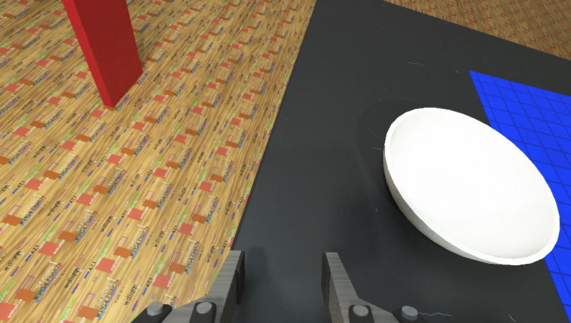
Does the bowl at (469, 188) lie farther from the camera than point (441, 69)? No.
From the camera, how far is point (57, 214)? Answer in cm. Roughly 91.8 centimetres.
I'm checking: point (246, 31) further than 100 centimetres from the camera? Yes.
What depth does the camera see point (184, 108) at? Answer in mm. Roughly 1263 millimetres.
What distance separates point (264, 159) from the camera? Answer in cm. Roughly 19.4 centimetres.
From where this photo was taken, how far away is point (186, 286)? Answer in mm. Roughly 874 millimetres.
